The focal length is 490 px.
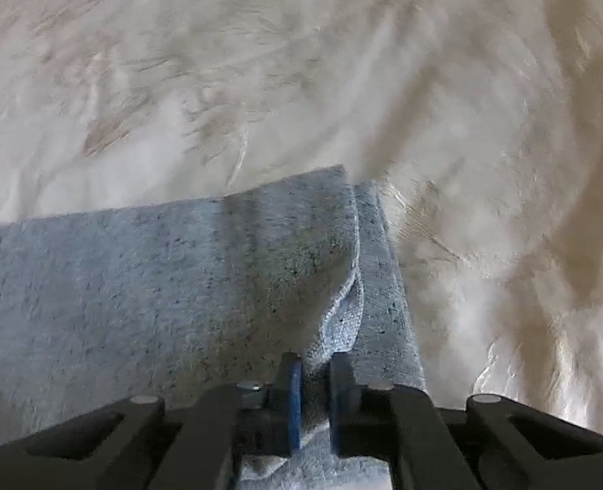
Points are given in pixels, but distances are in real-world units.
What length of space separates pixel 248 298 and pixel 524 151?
15.6cm

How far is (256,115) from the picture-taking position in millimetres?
272

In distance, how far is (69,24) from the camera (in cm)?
37.2

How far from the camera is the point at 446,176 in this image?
0.756 ft

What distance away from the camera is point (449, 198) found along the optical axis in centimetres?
22.4

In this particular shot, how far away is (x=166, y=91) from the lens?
29.8 cm

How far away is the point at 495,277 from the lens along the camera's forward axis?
7.89 inches

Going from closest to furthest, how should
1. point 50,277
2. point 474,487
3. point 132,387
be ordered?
point 474,487
point 132,387
point 50,277

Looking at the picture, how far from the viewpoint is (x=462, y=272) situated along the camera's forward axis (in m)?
0.20

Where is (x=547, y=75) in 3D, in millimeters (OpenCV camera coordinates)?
(143, -100, 248)

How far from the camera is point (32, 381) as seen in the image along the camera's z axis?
21.3 cm

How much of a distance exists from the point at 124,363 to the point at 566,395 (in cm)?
19.2

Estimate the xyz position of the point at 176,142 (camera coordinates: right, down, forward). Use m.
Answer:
(-0.073, -0.060, 0.273)

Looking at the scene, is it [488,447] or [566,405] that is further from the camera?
[566,405]

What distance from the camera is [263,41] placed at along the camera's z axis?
306mm

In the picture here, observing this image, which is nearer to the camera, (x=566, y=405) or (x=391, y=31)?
(x=566, y=405)

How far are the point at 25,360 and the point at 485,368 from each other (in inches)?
8.67

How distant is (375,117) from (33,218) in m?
0.21

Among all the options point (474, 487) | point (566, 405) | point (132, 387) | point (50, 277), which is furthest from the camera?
point (50, 277)

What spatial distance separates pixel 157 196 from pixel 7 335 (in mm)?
114

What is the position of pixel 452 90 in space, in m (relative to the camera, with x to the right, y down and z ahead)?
(0.084, -0.087, 0.255)

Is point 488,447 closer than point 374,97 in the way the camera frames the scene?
Yes

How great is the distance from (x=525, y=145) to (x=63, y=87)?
1.036 feet
